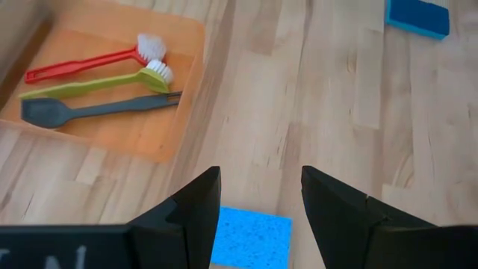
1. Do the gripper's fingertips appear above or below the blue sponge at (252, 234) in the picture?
Above
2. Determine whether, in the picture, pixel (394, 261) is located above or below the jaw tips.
Below
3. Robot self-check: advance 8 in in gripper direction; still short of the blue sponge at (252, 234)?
No
